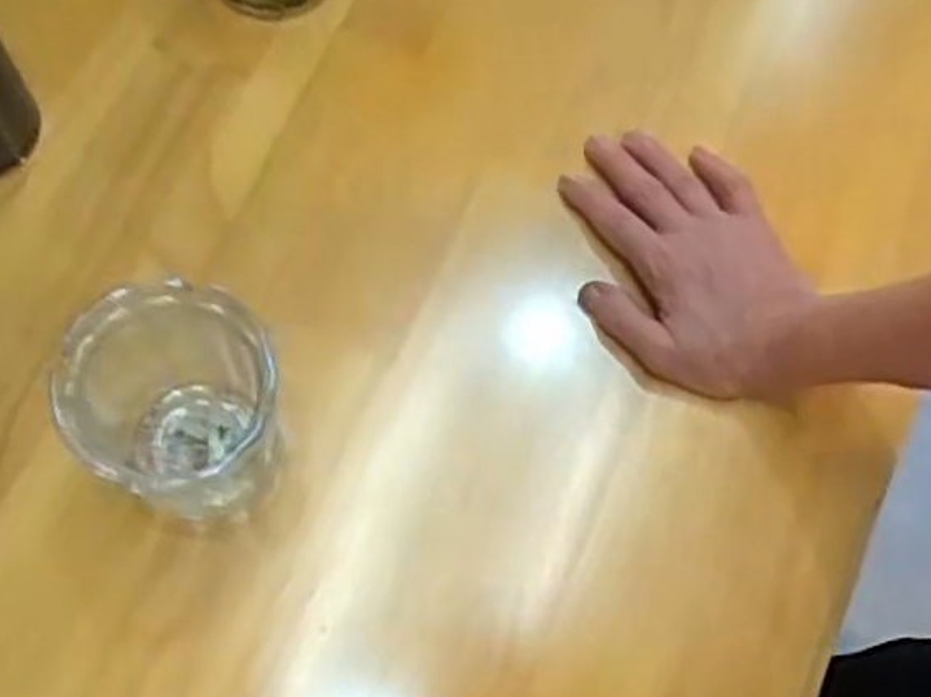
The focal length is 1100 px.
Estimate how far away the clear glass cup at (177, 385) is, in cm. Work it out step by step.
Opposite edges: (173, 277), (173, 516)
Real size ≈ 11.4 cm
Size in pixels = 516 - 277 = 239 px
Distance from the camera = focal length * real size / size in pixels = 1100 * 11.4 / 239 = 52.5 cm
